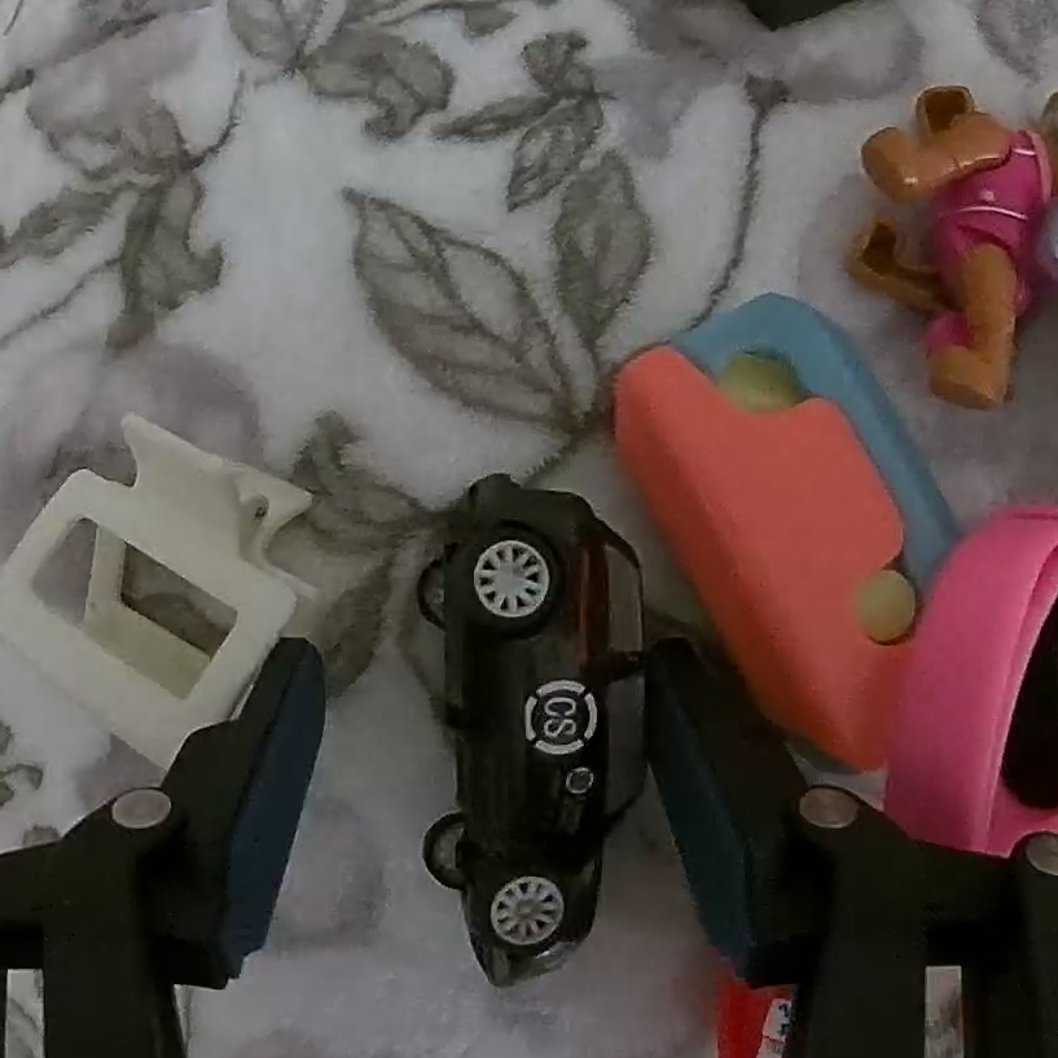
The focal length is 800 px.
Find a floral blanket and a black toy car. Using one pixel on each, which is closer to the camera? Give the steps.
Floral blanket: at (231, 64), depth ≈ 16.2 cm
Black toy car: at (532, 596), depth ≈ 10.0 cm
Depths: 10.0 < 16.2
Answer: black toy car
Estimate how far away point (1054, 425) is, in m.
0.116
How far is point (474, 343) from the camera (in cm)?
13.8
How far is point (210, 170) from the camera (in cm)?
15.7
